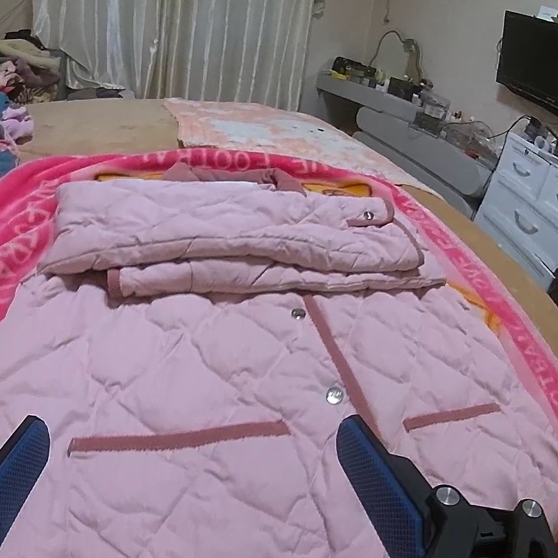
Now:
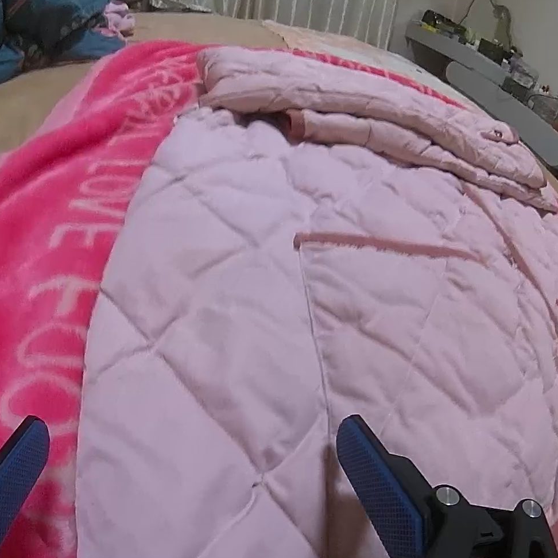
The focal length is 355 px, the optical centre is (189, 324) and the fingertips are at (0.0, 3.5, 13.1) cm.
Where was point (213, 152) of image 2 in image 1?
[22, 352]
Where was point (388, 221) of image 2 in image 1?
[167, 407]
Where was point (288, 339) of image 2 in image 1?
[41, 544]
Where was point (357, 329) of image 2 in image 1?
[97, 533]
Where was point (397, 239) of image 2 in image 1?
[167, 430]
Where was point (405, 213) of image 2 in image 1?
[196, 386]
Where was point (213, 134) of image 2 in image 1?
[38, 313]
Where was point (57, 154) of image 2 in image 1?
out of view
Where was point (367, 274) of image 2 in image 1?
[115, 482]
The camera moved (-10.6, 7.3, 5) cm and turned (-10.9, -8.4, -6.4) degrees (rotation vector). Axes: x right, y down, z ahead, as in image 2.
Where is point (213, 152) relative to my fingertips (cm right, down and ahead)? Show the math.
Match in image 1: (22, 352)
Lens distortion: too large to triangulate
Estimated depth ~ 21.9 cm
Right of the camera ~ 1.6 cm
Down from the camera ~ -11.6 cm
Offset = (right, down, depth) - fingertips = (1.6, -11.6, 21.9) - (0.0, 3.5, 13.1) = (1.6, -15.1, 8.8) cm
Would the fingertips close on that exact spot? no
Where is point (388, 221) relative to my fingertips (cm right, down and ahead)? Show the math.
Match in image 1: (167, 407)
Lens distortion: too large to triangulate
Estimated depth ~ 18.6 cm
Right of the camera ~ 12.2 cm
Down from the camera ~ -6.3 cm
Offset = (right, down, depth) - fingertips = (12.2, -6.3, 18.6) - (0.0, 3.5, 13.1) = (12.2, -9.8, 5.5) cm
Would the fingertips close on that exact spot? no
